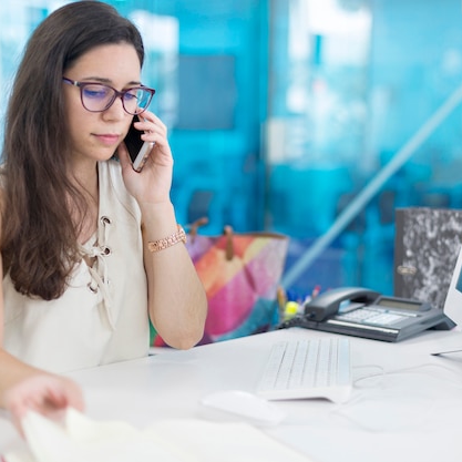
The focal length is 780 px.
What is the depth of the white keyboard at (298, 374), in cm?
131.3
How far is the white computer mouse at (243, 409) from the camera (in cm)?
114.3
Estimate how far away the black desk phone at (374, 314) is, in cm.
177.9
